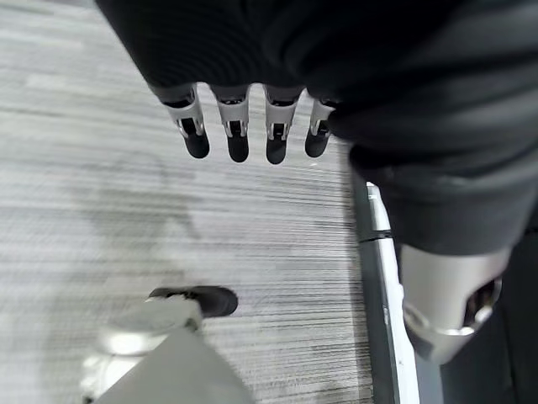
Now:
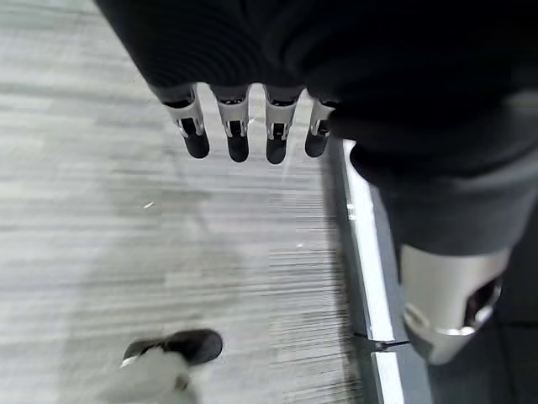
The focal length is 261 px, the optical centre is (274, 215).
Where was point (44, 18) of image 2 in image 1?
out of view
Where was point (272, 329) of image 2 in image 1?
[285, 227]
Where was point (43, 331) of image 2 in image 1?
[91, 201]
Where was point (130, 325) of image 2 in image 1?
[165, 206]
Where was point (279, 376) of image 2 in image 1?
[289, 264]
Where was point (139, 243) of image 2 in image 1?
[172, 141]
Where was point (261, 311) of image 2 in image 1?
[276, 211]
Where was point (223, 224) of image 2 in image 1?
hidden
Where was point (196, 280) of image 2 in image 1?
[220, 178]
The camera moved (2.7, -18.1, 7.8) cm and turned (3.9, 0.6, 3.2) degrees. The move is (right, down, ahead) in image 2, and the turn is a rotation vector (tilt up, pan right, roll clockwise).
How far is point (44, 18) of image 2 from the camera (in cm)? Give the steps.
Match in image 1: out of view, so can't triangulate
Depth ≈ 66.4 cm
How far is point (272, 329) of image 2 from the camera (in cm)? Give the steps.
Match in image 1: (285, 227)
Lens distortion: small
Corrected for the turn = (285, 227) rotated by (-3.9, -0.6, -3.2) degrees = (283, 244)
Disparity in y = 244 - 329 = -85 px
Pixels from centre = 244 - 215 = 29 px
Depth = (focal length × move down - pixels from centre × move ahead) / disparity = (261 × (-18.1) - 29 × 7.8) / (-85) = (-4724.1 - 226.2) / (-85) = -4950.3 / (-85) = 58.2 cm
